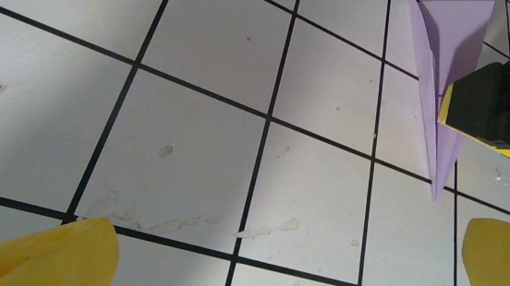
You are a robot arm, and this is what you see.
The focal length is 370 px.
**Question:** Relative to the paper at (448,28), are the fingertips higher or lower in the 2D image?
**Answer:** lower

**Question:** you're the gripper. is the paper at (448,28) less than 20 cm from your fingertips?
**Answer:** no

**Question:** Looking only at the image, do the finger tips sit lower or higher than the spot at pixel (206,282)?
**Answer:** higher

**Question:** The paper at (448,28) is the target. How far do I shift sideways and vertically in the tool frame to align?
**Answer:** right 18.5 cm / down 3.5 cm

